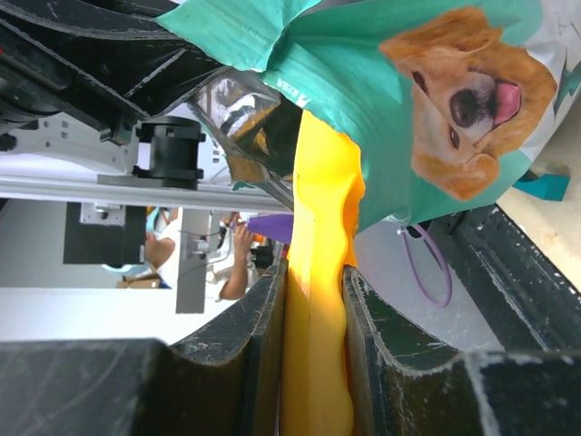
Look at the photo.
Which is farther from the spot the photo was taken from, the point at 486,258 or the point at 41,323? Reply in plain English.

In terms of distance to the camera, between the point at 486,258 and the point at 41,323 the larger belongs to the point at 41,323.

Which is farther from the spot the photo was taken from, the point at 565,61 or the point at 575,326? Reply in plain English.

In terms of distance to the camera, between the point at 565,61 and the point at 575,326 the larger belongs to the point at 575,326.

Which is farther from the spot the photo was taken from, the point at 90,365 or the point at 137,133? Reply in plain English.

In terms of distance to the camera, between the point at 90,365 and the point at 137,133 the larger belongs to the point at 137,133.

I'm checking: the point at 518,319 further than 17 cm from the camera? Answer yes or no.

yes

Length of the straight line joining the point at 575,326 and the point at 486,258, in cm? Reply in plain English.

distance from the point at 575,326 to the point at 486,258 is roughly 13.2 cm

